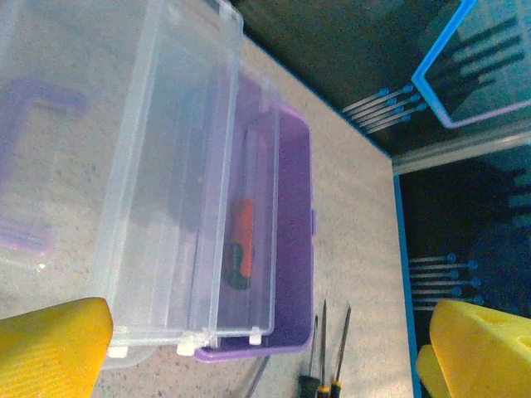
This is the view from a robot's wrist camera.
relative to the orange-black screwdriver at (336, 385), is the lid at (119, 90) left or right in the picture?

left

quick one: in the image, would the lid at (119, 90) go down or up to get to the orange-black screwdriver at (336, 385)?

down

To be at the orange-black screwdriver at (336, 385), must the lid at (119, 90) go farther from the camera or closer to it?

farther

